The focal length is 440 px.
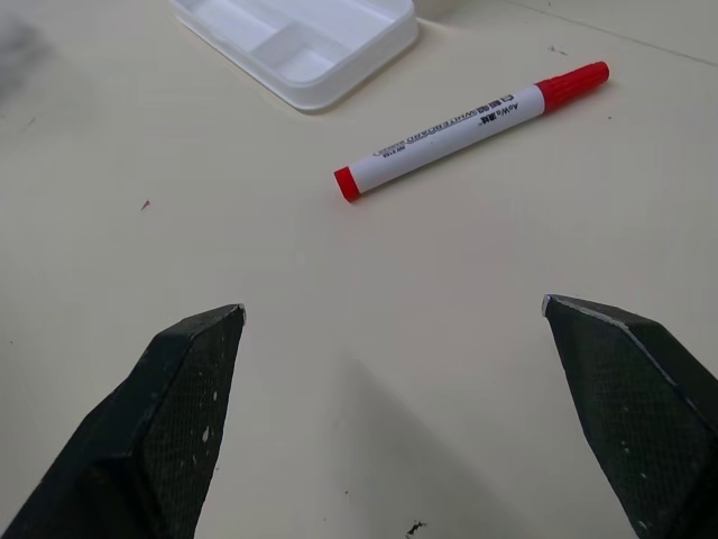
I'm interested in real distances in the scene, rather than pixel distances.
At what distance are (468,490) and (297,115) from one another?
216mm

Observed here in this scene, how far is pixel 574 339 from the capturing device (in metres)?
0.090

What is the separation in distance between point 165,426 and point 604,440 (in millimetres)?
74

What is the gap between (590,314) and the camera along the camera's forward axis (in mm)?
84

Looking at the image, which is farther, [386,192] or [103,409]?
[386,192]

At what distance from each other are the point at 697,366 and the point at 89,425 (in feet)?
0.284

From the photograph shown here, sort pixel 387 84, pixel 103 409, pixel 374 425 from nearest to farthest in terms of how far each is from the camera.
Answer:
1. pixel 103 409
2. pixel 374 425
3. pixel 387 84

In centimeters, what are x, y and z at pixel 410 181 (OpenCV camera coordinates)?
(2.7, -4.4, 21.7)

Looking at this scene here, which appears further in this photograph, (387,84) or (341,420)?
(387,84)

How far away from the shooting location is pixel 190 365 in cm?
7.1

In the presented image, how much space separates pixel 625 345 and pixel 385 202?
0.499ft

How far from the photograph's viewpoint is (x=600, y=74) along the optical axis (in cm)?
20.7

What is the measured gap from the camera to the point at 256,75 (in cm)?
28.1

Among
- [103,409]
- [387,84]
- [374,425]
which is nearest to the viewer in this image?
[103,409]

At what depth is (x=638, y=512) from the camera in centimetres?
7.0

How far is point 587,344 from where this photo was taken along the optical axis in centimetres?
8.5

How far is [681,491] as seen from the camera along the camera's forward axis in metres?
0.061

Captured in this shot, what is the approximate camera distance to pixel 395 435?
156 mm

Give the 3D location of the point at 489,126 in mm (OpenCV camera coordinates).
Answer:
(64, -69, 208)

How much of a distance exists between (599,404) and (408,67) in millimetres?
234

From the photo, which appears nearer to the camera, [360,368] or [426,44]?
[360,368]

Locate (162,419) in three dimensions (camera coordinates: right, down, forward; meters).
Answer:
(-0.027, 0.020, 0.061)

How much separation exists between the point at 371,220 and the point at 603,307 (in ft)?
0.436
